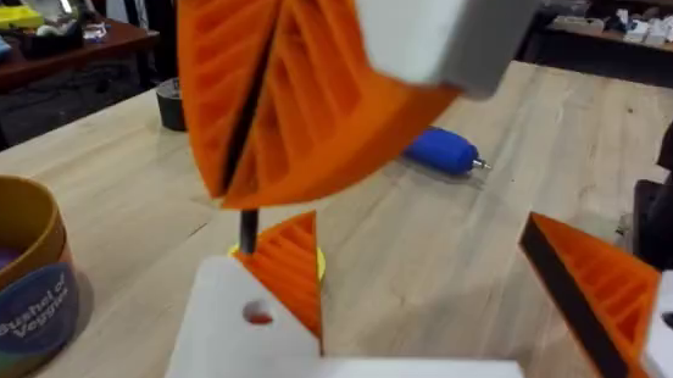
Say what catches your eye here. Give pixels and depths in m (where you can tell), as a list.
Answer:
- holder (22, 303): 0.267 m
- screw (246, 228)

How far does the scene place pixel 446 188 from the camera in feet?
1.716

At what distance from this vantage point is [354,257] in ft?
1.370

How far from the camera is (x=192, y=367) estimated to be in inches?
4.34

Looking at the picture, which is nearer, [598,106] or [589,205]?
[589,205]

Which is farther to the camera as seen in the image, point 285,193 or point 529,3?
point 285,193

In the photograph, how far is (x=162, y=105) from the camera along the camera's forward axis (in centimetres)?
60.2

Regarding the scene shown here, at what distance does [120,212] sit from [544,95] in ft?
2.247

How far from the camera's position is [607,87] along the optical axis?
2.692 ft

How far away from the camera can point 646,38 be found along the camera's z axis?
1.509 meters

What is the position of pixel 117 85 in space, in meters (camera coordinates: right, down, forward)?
(-1.533, -0.721, 3.069)

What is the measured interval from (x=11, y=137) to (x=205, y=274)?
9.519ft

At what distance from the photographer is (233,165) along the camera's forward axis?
136 millimetres

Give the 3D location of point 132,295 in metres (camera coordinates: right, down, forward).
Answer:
(-0.173, 0.090, 0.365)

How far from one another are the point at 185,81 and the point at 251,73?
0.079 ft

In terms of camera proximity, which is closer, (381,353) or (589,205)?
(381,353)

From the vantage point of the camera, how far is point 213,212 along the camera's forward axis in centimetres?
46.5

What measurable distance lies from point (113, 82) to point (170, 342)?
10.762ft
